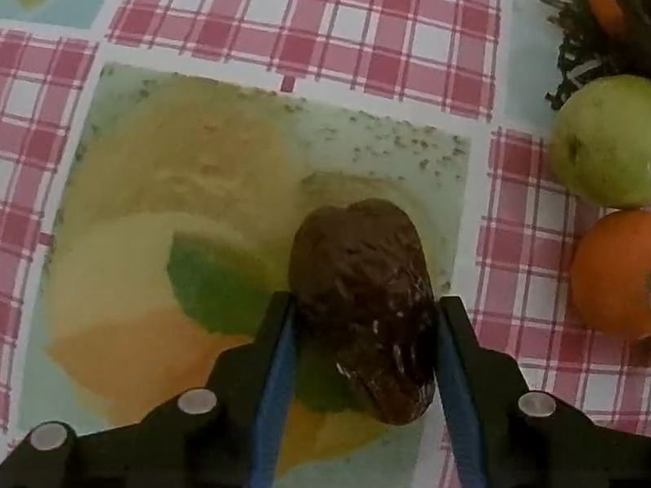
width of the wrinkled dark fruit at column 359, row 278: 2.9 centimeters
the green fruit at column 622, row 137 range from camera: 11.6 centimeters
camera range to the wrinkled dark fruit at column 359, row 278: 10.0 centimeters
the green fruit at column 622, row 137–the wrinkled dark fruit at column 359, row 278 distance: 7.6 centimeters
